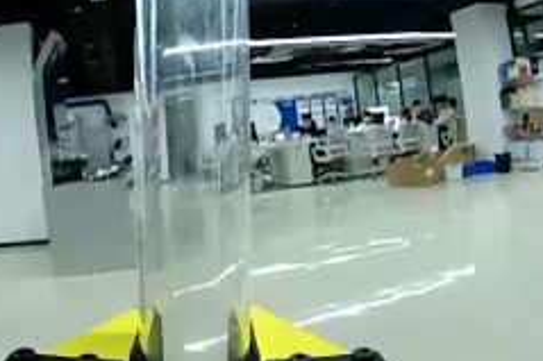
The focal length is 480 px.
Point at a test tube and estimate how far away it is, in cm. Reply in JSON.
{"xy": [189, 130], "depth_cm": 9.7}
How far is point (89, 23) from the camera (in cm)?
525.3
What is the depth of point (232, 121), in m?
0.098
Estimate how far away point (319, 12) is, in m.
5.309
